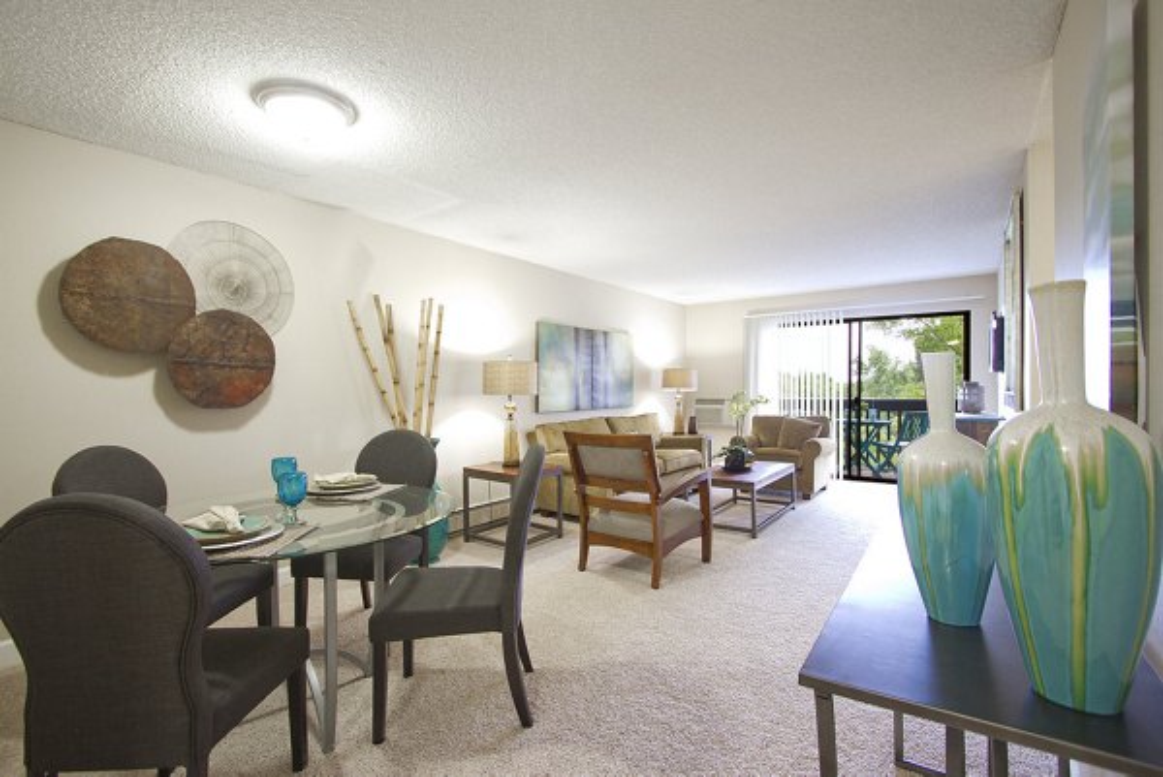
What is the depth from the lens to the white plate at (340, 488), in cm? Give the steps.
Edges: (308, 491), (380, 488)
True span parallel to the image plane ≈ 30.6 cm
Apparent span = √((380 − 308)² + (491 − 488)²) = 72 px
Focal length ≈ 520 px
Distance = focal length × true span / apparent span = 520 × 30.6 / 72 = 221.0 cm
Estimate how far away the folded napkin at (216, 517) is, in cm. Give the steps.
Edges: (181, 523), (243, 527)
True span parallel to the image plane ≈ 18.9 cm
Apparent span = √((243 − 181)² + (527 − 523)²) = 62 px
Distance = focal length × true span / apparent span = 520 × 18.9 / 62 = 158.5 cm
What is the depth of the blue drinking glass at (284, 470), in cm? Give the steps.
Edges: (279, 456), (279, 489)
True span parallel to the image plane ≈ 12.5 cm
Apparent span = 489 − 456 = 33 px
Distance = focal length × true span / apparent span = 520 × 12.5 / 33 = 197.0 cm
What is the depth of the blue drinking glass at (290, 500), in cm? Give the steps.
Edges: (293, 471), (292, 524)
True span parallel to the image plane ≈ 18.3 cm
Apparent span = √((293 − 292)² + (524 − 471)²) = 53 px
Distance = focal length × true span / apparent span = 520 × 18.3 / 53 = 179.5 cm
